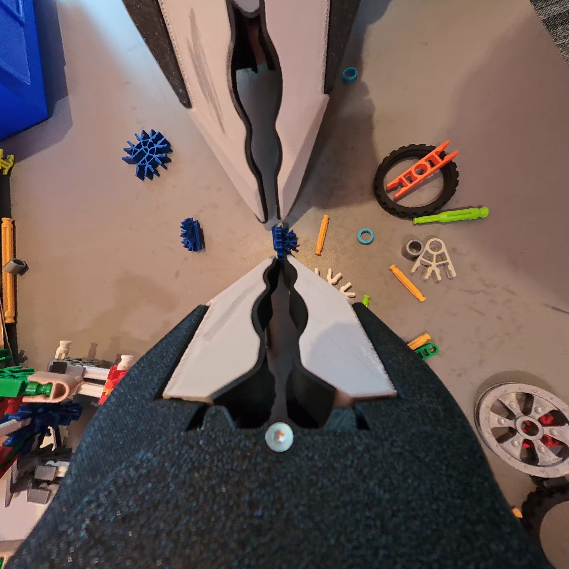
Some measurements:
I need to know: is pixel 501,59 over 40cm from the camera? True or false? False
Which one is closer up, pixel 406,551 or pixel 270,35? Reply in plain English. Pixel 406,551 is in front.
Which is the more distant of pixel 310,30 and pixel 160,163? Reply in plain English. Probably pixel 160,163.
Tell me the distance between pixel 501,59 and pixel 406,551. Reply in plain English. About 23.9cm apart.
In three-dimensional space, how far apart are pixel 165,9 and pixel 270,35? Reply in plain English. Somewhere around 4.0cm.
